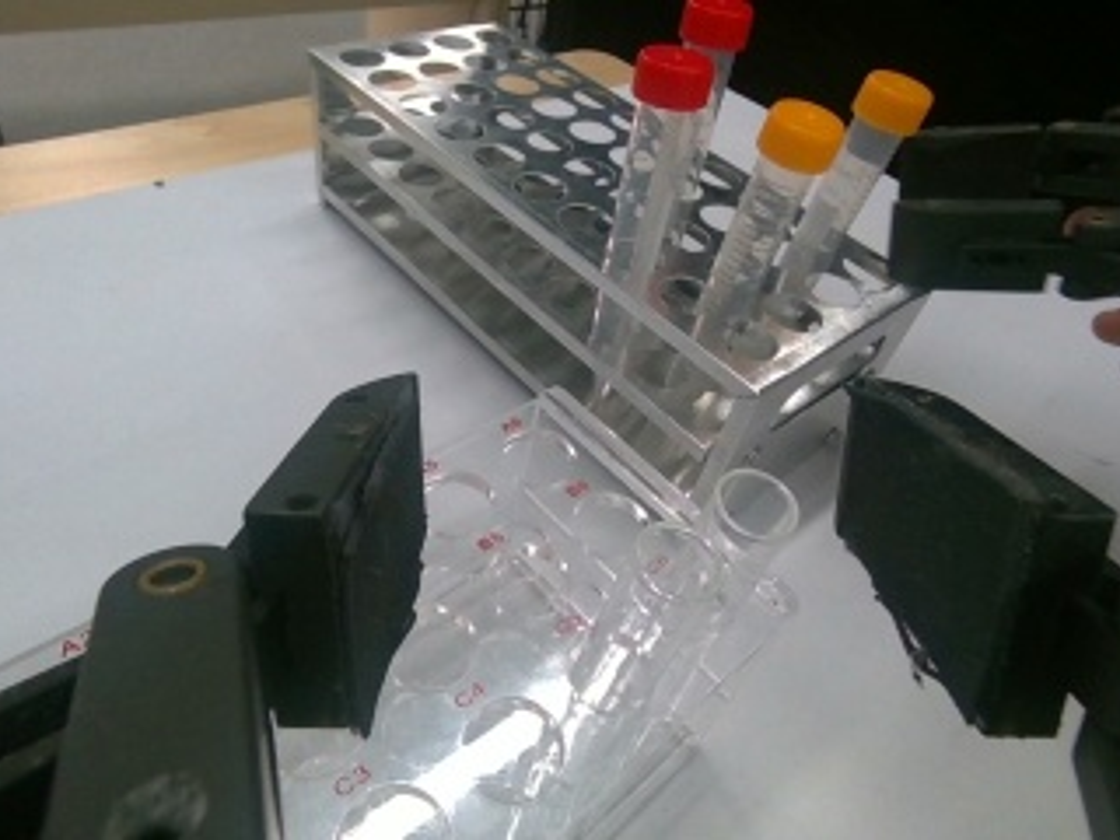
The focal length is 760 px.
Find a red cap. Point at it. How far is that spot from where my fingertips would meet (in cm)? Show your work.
Where the fingertips would meet: at (624, 433), depth ≈ 11.2 cm
Red cap: at (673, 75), depth ≈ 19.6 cm
Ahead = object depth − fingertip depth = 19.6 − 11.2 = 8.4 cm
Right of the fingertips ≈ 2.0 cm
Down from the fingertips ≈ -9.1 cm
Straight-line distance = √(ahead² + right² + down²) = √(8.4² + 2.0² + (-9.1)²) = 12.5 cm
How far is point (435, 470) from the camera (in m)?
0.170
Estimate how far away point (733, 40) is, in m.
0.233
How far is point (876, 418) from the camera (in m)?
0.093
